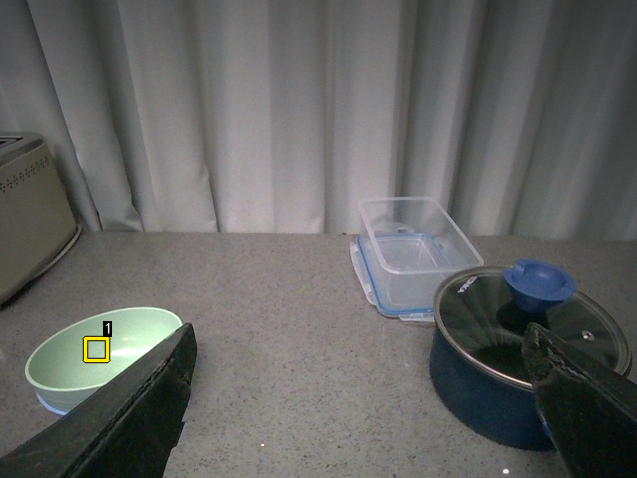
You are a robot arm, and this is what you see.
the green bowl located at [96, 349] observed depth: 41.6 cm
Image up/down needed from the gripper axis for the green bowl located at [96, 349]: down
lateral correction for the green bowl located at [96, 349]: left
